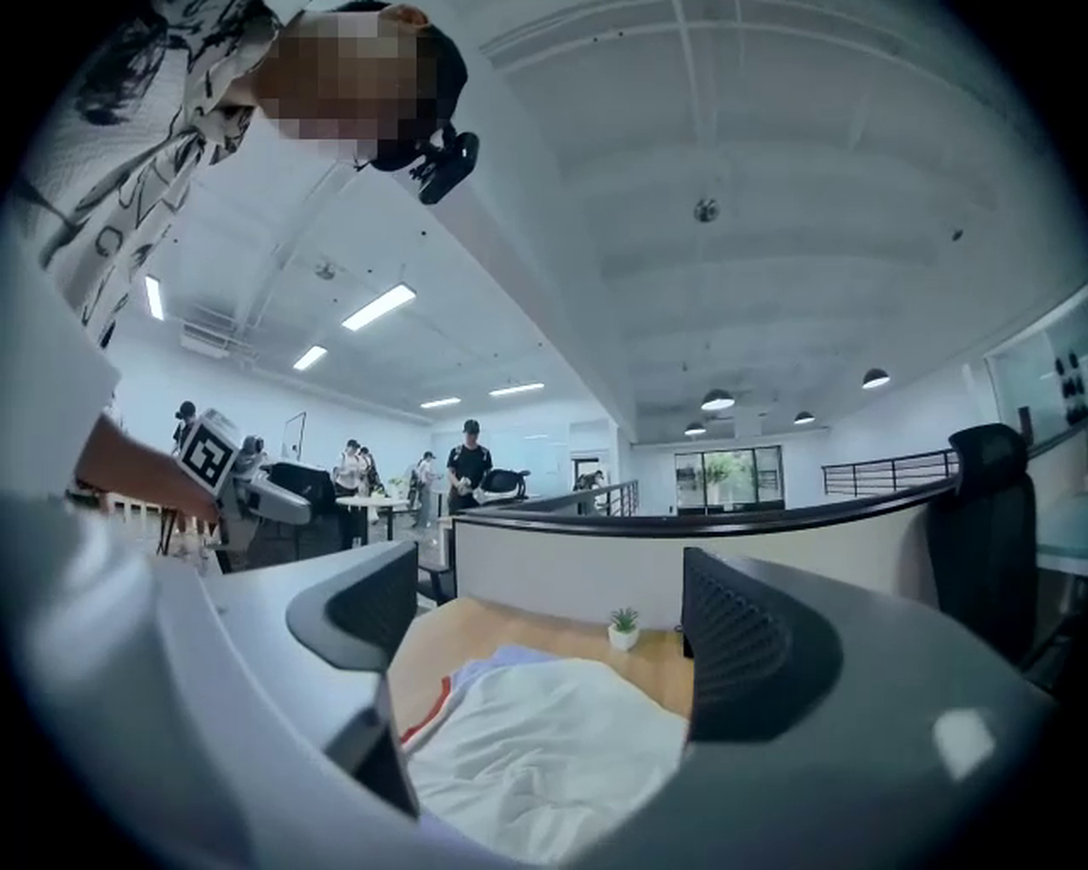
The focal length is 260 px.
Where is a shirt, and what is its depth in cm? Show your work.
Location: (470, 463)
Endpoints: (457, 478), (482, 445)
Apparent span = sqrt((482 - 457)**2 + (478 - 445)**2) = 41 px
Actual span ~ 44.9 cm
Distance from the camera = focal length * actual span / apparent span = 260 * 44.9 / 41 = 284.7 cm
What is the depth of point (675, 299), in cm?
313.8
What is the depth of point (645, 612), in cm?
51.3
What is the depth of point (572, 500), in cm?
180.5
